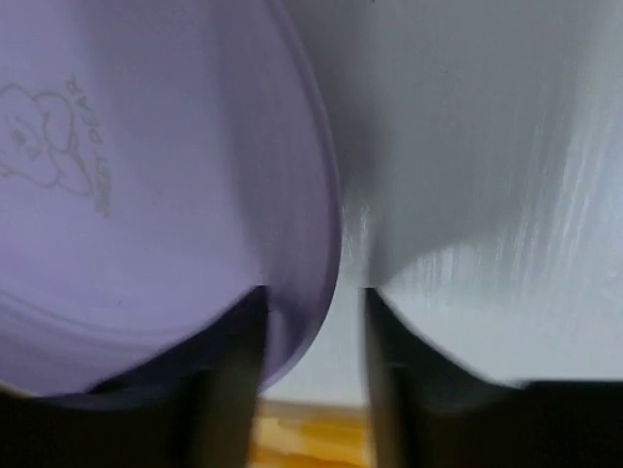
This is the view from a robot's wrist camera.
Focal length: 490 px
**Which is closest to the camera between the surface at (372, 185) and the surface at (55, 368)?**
The surface at (372, 185).

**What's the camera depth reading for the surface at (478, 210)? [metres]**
0.128 m.

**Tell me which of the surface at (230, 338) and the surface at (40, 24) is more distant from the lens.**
The surface at (40, 24).

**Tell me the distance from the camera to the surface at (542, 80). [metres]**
0.106 m.

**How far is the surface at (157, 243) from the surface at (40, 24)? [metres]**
0.070 m.

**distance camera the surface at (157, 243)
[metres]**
0.164 m.

